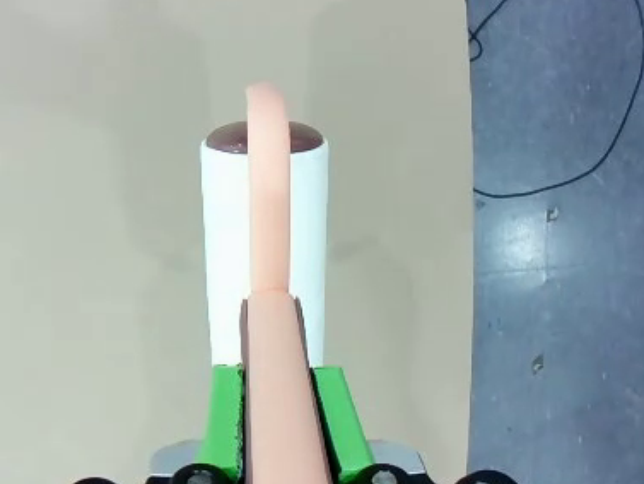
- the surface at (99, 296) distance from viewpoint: 0.35 m
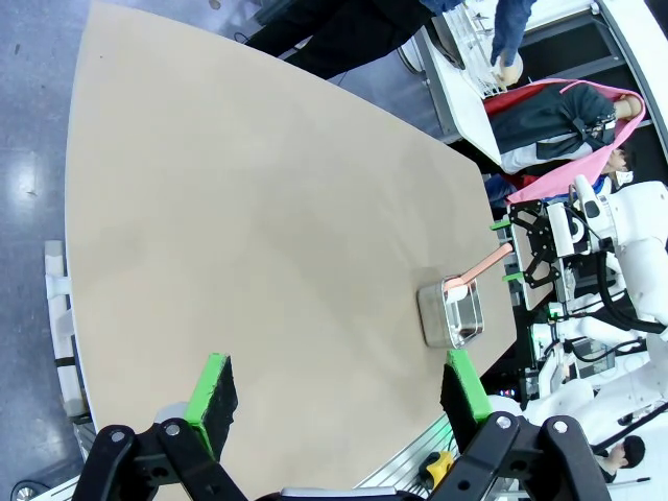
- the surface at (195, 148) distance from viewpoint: 0.36 m
